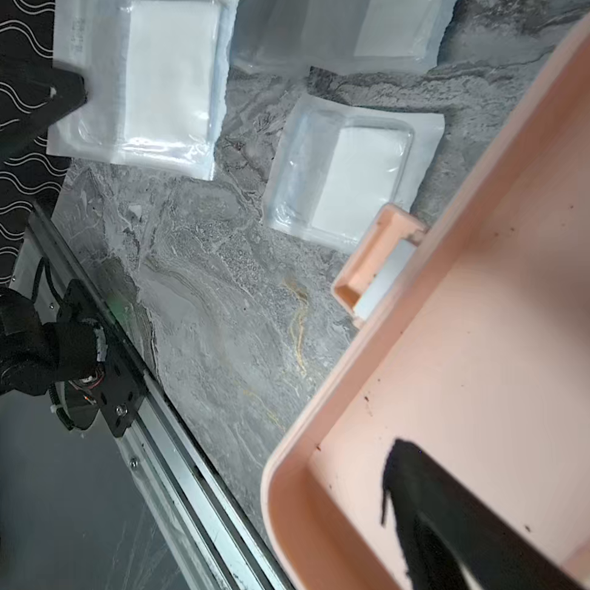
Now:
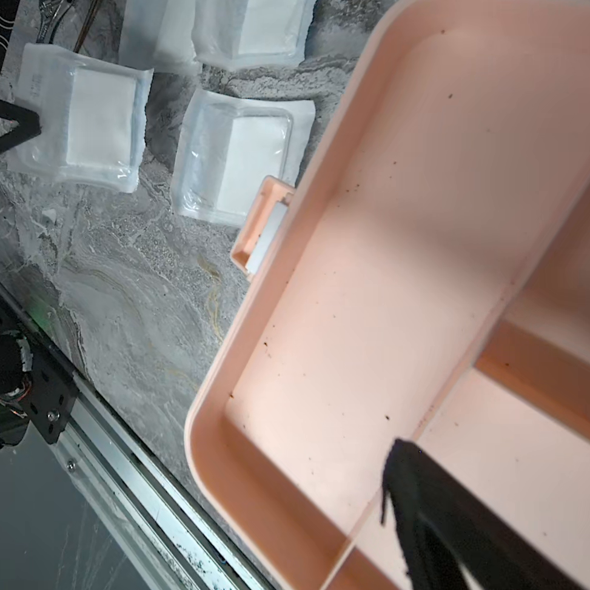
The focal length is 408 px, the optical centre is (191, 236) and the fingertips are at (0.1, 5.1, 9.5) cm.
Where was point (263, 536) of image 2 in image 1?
out of view
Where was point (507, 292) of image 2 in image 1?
out of view
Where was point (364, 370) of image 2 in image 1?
[498, 461]
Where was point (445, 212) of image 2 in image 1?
out of view
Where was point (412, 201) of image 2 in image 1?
out of view
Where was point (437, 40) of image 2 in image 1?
out of view
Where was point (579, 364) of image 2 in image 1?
out of view
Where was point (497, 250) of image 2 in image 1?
out of view
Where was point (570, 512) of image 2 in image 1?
out of view
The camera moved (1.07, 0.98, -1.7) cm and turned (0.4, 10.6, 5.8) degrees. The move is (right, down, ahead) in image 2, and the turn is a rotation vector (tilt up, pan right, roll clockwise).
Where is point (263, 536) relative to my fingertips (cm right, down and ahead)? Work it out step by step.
In image 1: out of view, so can't triangulate
Depth by eye ≈ 17.2 cm
Right of the camera ≈ 3.1 cm
Down from the camera ≈ 11.8 cm
From the fingertips = (right, down, depth) - fingertips = (3.1, 11.8, 17.2) - (0.1, 5.1, 9.5) = (3.0, 6.7, 7.7) cm
Is that point where the fingertips would close? no
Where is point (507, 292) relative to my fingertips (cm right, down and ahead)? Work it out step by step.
In image 1: out of view, so can't triangulate
Depth by eye ≈ 14.4 cm
Right of the camera ≈ 11.2 cm
Down from the camera ≈ 1.8 cm
From the fingertips = (right, down, depth) - fingertips = (11.2, 1.8, 14.4) - (0.1, 5.1, 9.5) = (11.1, -3.3, 4.9) cm
Is that point where the fingertips would close? no
